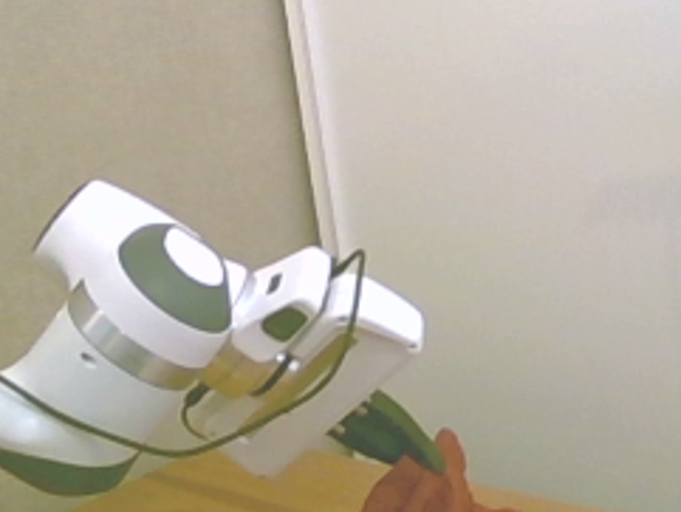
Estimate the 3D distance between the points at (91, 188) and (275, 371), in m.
0.18
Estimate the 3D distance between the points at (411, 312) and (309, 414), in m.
0.12
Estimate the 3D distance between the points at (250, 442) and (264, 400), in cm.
4.6
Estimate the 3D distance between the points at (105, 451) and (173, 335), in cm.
9.1
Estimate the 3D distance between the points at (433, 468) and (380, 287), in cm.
16.7
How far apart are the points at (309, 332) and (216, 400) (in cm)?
12.0
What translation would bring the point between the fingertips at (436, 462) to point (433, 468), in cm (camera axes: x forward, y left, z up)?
-1.1, 0.3, -0.3
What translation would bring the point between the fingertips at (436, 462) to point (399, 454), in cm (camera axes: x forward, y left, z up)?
-1.8, 2.9, 0.9
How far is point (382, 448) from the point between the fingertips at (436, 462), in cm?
4.9
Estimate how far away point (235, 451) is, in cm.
87.1
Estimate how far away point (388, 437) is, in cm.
85.8
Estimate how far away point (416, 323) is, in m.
0.79
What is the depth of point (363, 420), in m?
0.85
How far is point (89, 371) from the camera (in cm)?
67.2
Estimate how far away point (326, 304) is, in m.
0.77
